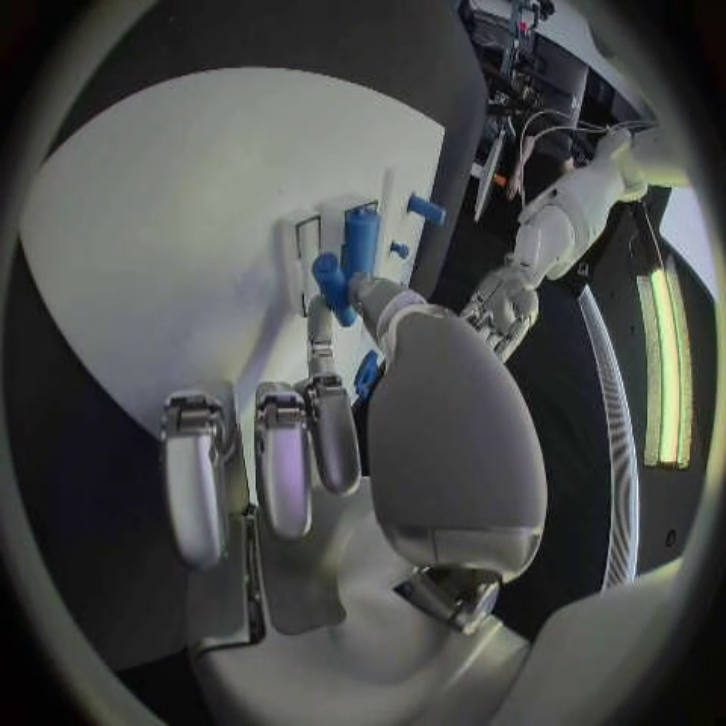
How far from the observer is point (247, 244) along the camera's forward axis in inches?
3.57

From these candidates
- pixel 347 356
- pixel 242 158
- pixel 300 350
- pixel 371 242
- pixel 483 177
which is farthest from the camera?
pixel 483 177

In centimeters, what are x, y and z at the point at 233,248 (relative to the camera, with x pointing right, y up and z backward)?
(-6.3, 4.5, -8.5)

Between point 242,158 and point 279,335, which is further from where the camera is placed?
point 279,335

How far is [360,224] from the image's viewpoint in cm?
11.9

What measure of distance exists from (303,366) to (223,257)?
0.381 ft

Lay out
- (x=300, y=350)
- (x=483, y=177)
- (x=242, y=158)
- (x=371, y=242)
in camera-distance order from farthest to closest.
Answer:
(x=483, y=177), (x=300, y=350), (x=371, y=242), (x=242, y=158)

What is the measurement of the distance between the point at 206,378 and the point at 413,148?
0.253 metres

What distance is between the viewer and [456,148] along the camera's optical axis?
0.280m

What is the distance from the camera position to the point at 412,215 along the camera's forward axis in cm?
23.6

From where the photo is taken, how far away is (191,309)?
78 mm

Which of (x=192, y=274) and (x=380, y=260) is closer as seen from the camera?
(x=192, y=274)

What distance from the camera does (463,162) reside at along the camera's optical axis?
356mm

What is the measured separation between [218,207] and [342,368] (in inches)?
8.76

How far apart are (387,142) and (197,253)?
16.4 cm

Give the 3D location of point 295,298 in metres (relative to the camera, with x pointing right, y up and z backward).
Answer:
(-0.045, 0.036, -0.138)

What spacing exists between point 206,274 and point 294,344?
3.54 inches

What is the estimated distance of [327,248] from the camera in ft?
0.414

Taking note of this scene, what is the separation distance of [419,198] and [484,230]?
1.987 metres

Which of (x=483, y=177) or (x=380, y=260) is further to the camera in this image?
(x=483, y=177)

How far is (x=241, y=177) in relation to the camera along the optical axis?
7.1 centimetres

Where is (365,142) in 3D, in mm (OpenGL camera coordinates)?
(5, 130, -119)

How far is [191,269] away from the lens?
0.071 metres
